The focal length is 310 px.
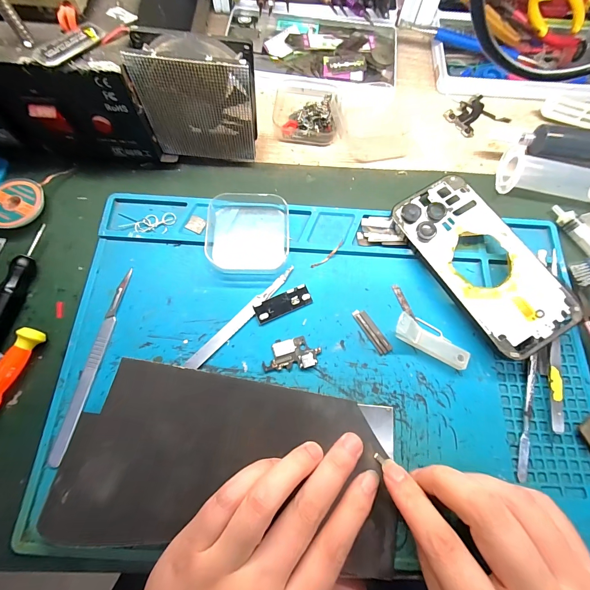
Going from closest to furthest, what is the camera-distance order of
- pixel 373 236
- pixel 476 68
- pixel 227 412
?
pixel 227 412
pixel 373 236
pixel 476 68

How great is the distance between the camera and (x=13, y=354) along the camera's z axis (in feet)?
0.671

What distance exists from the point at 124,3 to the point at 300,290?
229 mm

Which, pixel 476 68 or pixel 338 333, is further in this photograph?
pixel 476 68

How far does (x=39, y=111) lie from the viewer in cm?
21.1

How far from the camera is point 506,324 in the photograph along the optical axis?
22.0cm

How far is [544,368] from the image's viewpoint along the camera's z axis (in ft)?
0.733

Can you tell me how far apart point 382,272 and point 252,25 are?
0.304 metres

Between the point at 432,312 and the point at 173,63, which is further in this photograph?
the point at 432,312

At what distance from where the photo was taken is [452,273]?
0.234 meters

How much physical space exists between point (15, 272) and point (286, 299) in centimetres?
19.5

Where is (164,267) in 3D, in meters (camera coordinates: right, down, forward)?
(-0.103, -0.022, 0.241)

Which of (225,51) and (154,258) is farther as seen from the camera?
(154,258)

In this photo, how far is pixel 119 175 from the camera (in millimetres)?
267

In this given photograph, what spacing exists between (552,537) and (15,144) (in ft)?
1.399

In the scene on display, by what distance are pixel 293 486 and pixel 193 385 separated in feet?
0.276

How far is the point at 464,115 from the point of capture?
30.7cm

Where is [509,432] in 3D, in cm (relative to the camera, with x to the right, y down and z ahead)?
(14.8, 9.5, 21.3)

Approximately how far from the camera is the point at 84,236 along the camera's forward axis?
0.250 meters

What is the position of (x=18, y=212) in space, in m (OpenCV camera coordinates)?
(-0.210, -0.063, 0.234)

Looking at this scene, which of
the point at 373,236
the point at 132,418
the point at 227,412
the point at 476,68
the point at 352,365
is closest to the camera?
the point at 132,418

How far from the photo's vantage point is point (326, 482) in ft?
0.592

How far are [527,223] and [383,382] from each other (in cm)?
19.2
